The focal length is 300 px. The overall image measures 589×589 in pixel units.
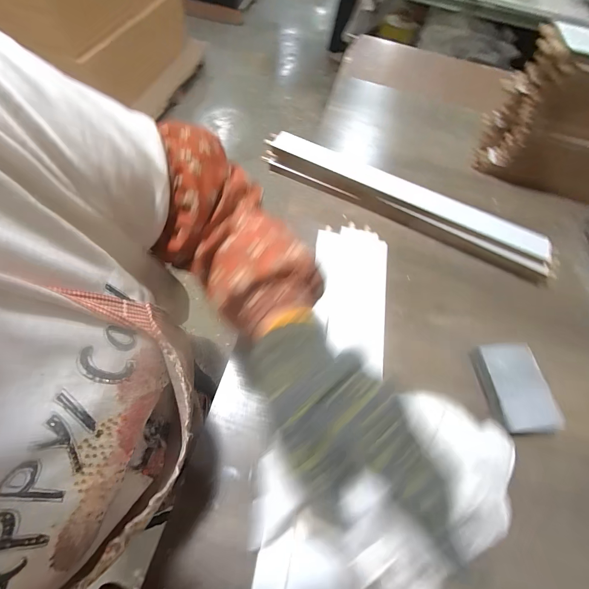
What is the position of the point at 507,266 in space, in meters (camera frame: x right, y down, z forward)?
(0.329, -0.043, 0.459)

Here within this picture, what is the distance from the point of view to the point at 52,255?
159 millimetres

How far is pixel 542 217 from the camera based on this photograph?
55.8cm

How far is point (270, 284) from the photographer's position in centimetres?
22.0

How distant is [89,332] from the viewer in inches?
6.75

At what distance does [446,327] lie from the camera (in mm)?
414

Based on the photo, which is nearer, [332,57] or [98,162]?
[98,162]

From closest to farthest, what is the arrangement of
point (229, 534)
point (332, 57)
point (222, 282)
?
point (222, 282)
point (229, 534)
point (332, 57)

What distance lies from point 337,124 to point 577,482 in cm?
68.4

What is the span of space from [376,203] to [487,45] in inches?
63.95

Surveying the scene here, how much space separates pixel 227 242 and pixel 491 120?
24.17 inches

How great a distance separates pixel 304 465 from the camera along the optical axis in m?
0.165

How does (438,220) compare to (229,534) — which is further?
(438,220)

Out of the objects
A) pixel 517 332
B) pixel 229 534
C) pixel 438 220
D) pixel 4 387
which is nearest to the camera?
pixel 4 387

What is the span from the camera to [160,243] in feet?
0.810

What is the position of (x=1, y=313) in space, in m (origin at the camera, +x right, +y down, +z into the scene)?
(-0.137, 0.009, 0.138)

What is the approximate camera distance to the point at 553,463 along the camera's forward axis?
0.341 meters

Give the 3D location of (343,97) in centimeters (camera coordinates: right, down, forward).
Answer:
(11.0, -44.3, 66.8)

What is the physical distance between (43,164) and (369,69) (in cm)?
89.0

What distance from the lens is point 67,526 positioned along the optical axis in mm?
171

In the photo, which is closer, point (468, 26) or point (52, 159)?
point (52, 159)

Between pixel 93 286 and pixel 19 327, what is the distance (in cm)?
4.4

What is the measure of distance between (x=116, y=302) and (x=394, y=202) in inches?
16.41
